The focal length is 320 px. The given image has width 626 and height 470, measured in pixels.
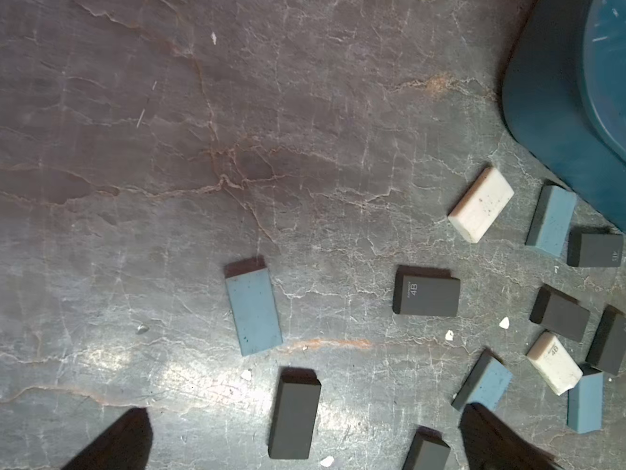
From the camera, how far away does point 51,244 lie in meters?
0.16

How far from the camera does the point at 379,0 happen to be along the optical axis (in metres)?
0.20

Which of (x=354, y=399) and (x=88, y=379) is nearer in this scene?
(x=88, y=379)

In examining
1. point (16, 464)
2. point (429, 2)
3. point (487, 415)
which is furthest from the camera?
point (429, 2)

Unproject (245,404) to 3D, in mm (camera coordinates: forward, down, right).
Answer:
(192, 97, -41)

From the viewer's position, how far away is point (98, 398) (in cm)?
16.9

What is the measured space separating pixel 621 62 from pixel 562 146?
0.13m

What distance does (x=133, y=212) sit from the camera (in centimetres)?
17.0

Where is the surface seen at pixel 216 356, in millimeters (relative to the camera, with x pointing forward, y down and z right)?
(186, 68, -57)

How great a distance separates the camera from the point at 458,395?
23.4 centimetres

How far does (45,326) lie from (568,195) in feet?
1.12

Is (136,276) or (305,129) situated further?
(305,129)

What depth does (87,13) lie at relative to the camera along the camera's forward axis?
0.525 feet

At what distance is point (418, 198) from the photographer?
0.711 feet

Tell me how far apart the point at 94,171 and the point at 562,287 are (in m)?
0.33

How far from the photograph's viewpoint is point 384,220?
211mm

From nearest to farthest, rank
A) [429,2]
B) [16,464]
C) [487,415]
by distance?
1. [487,415]
2. [16,464]
3. [429,2]

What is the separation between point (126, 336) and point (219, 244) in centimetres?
6.9

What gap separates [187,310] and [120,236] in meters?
0.05

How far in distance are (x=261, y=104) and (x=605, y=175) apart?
0.21 metres

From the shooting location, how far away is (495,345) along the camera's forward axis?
9.49 inches

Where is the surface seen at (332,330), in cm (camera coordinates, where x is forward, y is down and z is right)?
(20.5, 5.8, 1.3)

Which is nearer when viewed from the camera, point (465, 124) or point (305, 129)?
point (305, 129)
